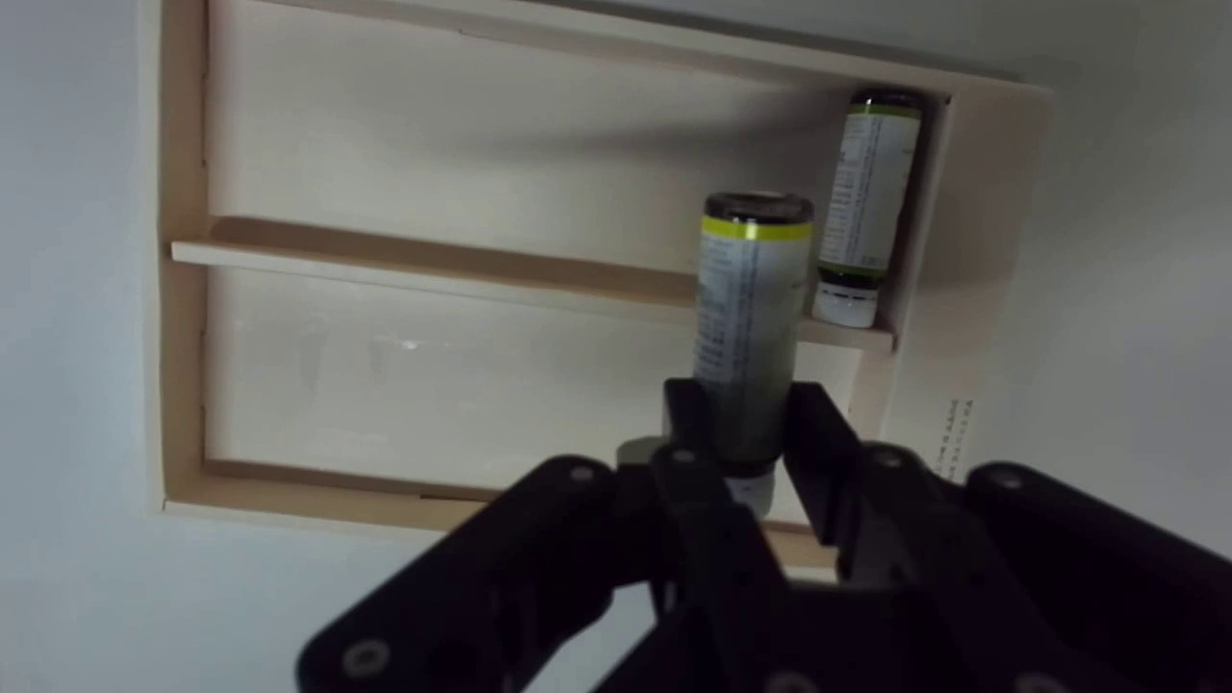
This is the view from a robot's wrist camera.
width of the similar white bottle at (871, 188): 2.3 cm
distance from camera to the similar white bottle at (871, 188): 23.4 cm
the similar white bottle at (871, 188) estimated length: 7.9 cm
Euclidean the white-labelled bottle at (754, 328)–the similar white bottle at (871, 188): 11.0 cm
